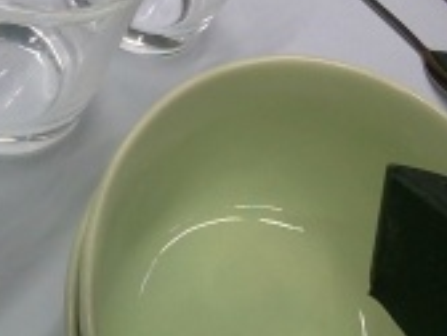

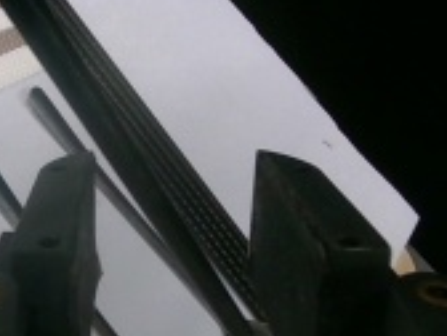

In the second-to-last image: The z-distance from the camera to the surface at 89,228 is four inches.
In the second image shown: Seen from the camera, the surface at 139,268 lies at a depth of ten inches.
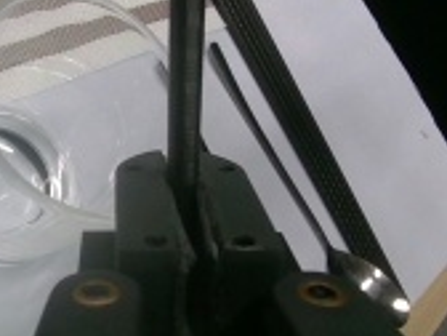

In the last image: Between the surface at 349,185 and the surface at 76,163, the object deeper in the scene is the surface at 349,185.
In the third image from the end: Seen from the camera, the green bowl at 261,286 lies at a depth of seven inches.
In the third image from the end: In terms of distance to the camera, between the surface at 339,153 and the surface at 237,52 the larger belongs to the surface at 237,52.
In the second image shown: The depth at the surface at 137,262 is ten inches.
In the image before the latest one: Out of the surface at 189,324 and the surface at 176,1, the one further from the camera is the surface at 176,1.
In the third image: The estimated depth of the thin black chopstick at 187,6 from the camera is four inches.
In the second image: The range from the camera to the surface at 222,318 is ten inches.
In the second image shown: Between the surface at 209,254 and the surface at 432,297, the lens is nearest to the surface at 432,297.
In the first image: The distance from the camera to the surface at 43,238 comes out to seven inches.
